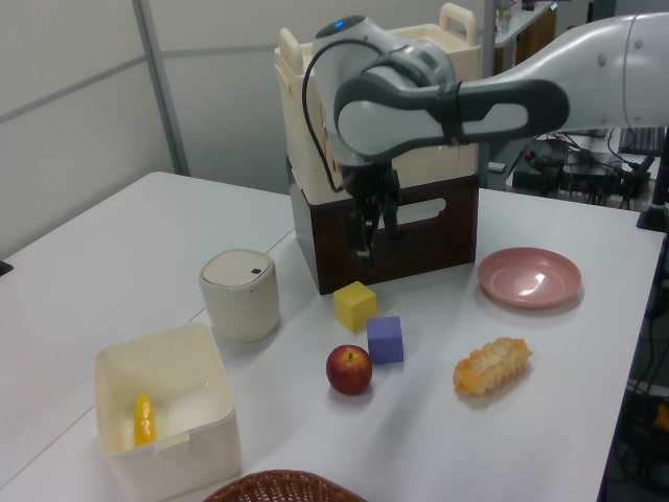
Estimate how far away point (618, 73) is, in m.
0.607
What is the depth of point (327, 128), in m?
0.869
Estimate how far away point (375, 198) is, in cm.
93.1
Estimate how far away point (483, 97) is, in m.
0.646
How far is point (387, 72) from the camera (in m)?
0.721
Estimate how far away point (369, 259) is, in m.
0.947
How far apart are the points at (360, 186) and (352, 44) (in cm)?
20.0
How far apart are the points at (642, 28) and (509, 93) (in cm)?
13.1
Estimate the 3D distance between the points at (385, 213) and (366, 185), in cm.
12.9
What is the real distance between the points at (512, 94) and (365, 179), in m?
0.291
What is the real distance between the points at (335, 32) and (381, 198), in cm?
25.8
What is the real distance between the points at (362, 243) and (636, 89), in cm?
41.7
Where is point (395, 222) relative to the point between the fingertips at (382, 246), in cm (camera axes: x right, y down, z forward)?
2.3, -3.8, 1.5
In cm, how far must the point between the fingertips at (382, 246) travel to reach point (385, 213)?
5.4
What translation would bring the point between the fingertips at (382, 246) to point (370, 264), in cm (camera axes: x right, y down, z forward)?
-2.1, 2.7, -4.6
